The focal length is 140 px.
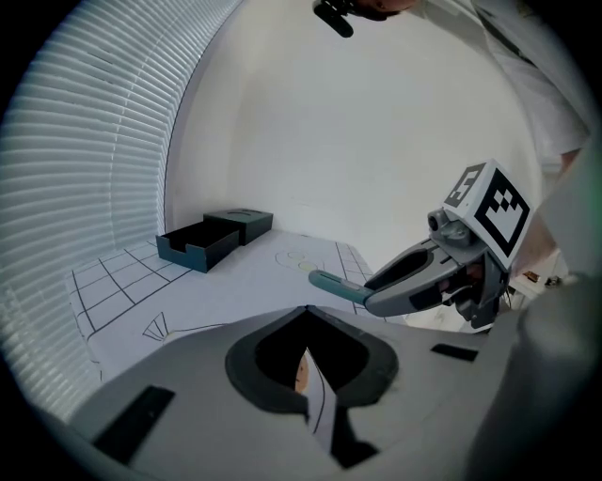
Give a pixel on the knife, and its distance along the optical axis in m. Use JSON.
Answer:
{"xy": [338, 287], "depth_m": 0.151}

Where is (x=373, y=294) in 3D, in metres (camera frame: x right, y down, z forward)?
(0.073, 0.056, 0.131)

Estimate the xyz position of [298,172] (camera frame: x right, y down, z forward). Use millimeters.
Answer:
(-13, -268, 533)

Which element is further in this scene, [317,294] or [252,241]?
[252,241]

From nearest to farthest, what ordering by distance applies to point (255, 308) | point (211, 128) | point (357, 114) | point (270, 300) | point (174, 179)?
1. point (255, 308)
2. point (270, 300)
3. point (174, 179)
4. point (211, 128)
5. point (357, 114)

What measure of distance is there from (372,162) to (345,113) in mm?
241

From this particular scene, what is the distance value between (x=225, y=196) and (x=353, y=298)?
64.7 centimetres

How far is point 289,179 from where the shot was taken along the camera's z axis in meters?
0.543

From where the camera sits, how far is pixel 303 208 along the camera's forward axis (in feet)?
1.852

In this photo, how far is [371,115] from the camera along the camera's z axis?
0.445 m

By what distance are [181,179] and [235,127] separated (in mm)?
364

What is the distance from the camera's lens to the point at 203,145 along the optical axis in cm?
38.7

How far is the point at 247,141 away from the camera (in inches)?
20.37

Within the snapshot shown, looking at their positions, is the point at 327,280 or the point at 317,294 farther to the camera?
the point at 317,294

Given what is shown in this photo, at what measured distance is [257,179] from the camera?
55.4cm

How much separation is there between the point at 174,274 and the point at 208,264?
2.45 inches

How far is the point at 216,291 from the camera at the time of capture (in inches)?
7.37

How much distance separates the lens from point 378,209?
537 mm
